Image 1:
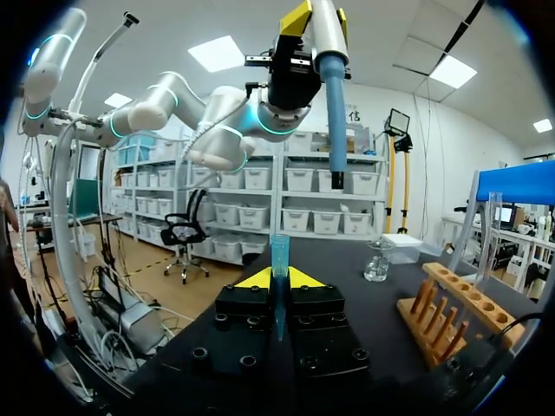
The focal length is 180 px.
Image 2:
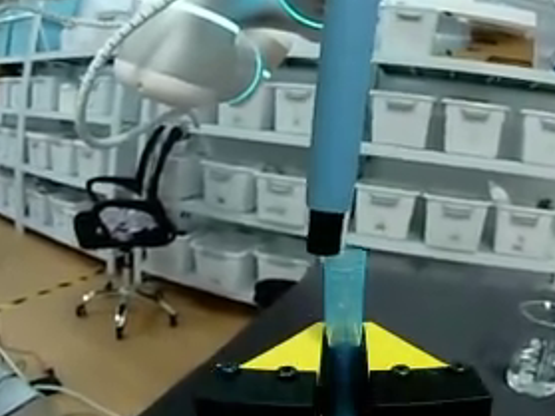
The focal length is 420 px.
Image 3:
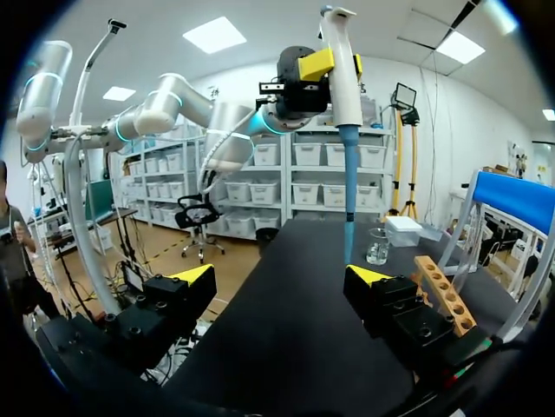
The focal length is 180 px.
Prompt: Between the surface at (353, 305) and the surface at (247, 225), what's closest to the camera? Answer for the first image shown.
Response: Looks like the surface at (353, 305).

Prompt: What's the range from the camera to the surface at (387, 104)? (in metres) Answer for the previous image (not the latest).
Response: Approximately 1.74 m.

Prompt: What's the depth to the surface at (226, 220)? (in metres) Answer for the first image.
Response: The surface at (226, 220) sits about 2.03 m away.

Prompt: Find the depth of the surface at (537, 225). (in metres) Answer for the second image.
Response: Its depth is about 1.55 m.

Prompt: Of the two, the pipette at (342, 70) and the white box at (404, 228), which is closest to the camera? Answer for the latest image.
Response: The closer one is the pipette.

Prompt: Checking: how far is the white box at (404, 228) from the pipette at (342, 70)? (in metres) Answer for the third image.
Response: ~0.52 m

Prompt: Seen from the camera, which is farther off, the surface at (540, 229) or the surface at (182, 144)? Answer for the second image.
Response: Looks like the surface at (182, 144).

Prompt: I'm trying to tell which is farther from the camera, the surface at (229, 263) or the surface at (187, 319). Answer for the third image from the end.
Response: Probably the surface at (229, 263).

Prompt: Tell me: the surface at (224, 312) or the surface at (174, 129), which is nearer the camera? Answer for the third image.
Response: The surface at (224, 312) sits closer.

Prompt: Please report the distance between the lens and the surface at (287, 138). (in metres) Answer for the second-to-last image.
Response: Maybe 1.96 m.

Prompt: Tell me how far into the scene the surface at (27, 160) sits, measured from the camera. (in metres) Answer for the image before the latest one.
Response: 2.90 m or so.

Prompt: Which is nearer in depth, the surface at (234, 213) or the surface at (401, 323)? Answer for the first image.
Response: The surface at (401, 323) sits closer.

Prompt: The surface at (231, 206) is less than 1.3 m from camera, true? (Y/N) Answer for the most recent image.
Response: N.

